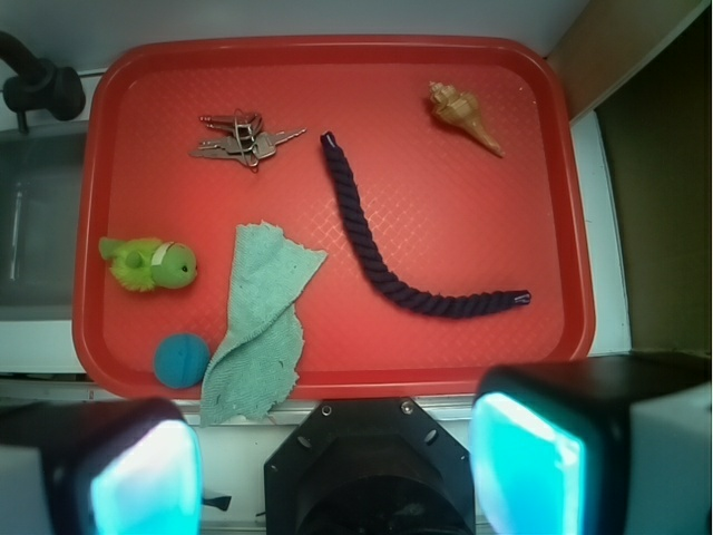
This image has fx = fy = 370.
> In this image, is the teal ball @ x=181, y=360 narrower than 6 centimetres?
Yep.
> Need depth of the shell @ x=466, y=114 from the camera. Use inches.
11.3 inches.
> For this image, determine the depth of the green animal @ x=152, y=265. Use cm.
25.9 centimetres.
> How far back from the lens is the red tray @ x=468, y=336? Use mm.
284 millimetres.
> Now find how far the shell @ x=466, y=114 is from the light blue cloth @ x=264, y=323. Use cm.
22.8 centimetres.
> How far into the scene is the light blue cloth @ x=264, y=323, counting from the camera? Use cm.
27.7 centimetres.
